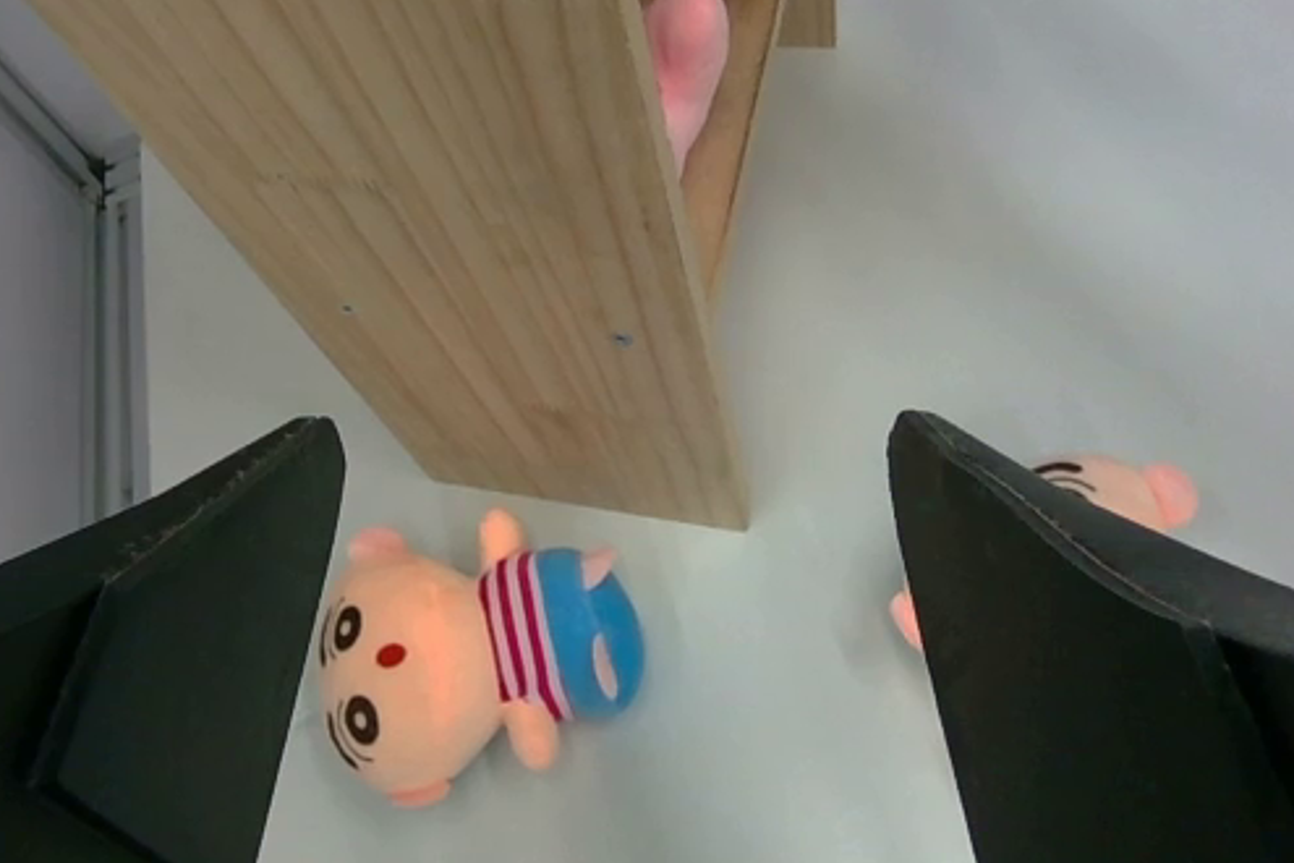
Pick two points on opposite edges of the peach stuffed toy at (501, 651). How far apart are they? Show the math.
Real span ~ 16.0 cm
Endpoints: (320, 678), (638, 631)
Apparent span = sqrt((638 - 320)**2 + (678 - 631)**2) = 321 px
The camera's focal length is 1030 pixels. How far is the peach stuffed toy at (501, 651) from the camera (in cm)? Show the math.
Distance = focal length * real span / apparent span = 1030 * 16.0 / 321 = 51.3 cm
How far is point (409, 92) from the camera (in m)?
0.319
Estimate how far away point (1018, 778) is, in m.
0.100
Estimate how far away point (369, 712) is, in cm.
48.4
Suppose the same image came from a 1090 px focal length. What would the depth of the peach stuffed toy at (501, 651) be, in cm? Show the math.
Distance = focal length * real span / apparent span = 1090 * 16.0 / 321 = 54.3 cm
